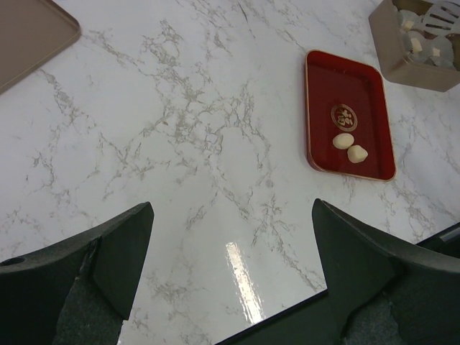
lateral correction for the gold emblem: right
approach-axis distance from the jaw tips to the gold emblem: 323 millimetres
